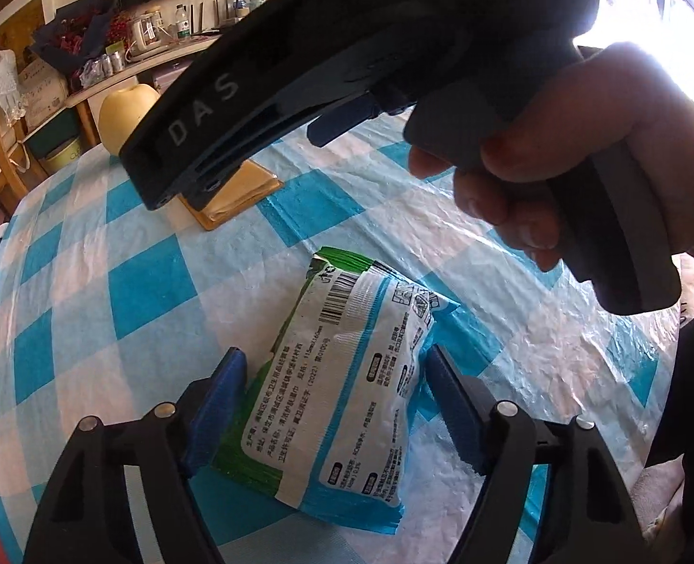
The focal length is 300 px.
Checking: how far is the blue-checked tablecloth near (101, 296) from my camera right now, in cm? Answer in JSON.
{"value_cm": 13.4}
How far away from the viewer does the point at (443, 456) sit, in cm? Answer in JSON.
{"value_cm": 10.1}
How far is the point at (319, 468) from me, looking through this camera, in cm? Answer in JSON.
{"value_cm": 8.3}
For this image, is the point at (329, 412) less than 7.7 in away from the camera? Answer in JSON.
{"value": true}
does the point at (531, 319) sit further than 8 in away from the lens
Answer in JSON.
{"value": false}
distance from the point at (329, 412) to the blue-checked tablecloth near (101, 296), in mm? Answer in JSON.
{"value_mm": 155}
